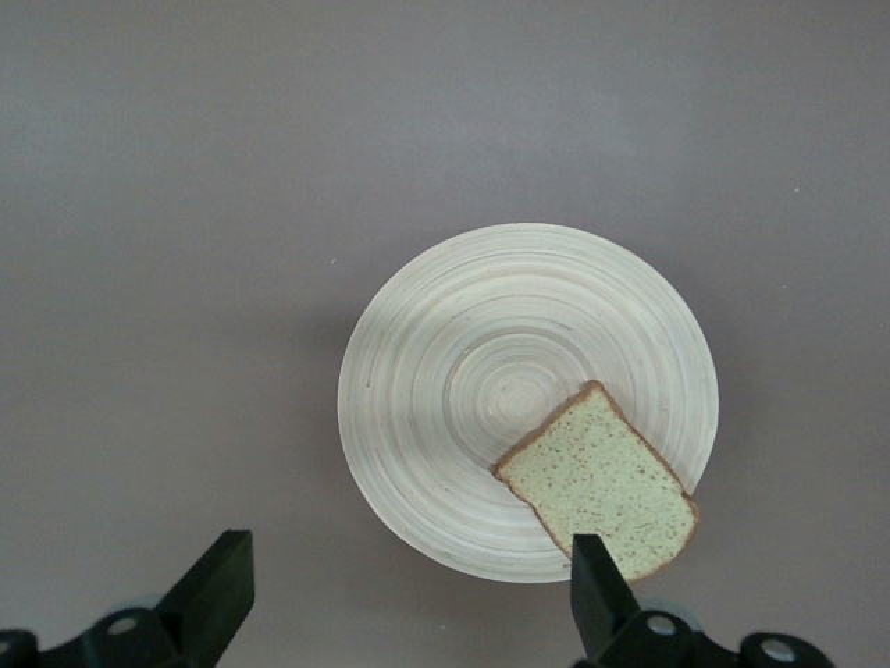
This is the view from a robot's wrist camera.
From the image, the width of the bread is estimated at 14.0 centimetres.
Measured point to point, the plate at (492,326) and the bread at (588,473) are 14.1 centimetres apart.
